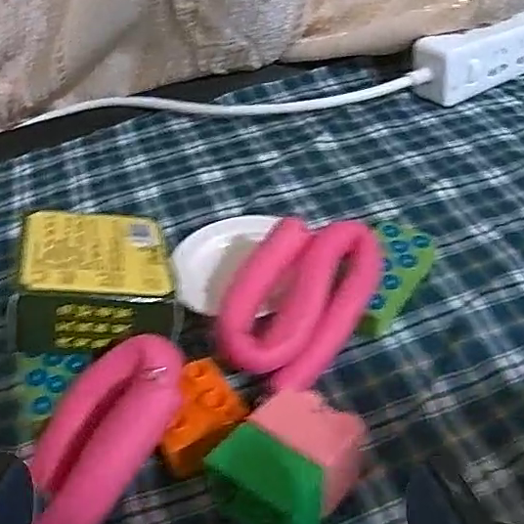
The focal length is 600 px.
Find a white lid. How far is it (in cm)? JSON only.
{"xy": [215, 254], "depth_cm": 26.8}
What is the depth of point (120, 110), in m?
0.430
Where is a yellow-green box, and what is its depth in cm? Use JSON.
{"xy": [98, 274], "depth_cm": 23.3}
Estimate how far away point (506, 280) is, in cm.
25.7
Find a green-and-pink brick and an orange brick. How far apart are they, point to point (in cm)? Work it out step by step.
Green-and-pink brick: pixel (293, 469), depth ≈ 17.2 cm
Orange brick: pixel (205, 411), depth ≈ 20.8 cm
Gap across the image ≈ 2.9 cm
Depth gap = 20.8 - 17.2 = 3.6 cm
Straight-line distance = √(gap across the image² + depth gap²) = √(2.9² + 3.6²) = 4.6 cm
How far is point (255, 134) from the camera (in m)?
0.382
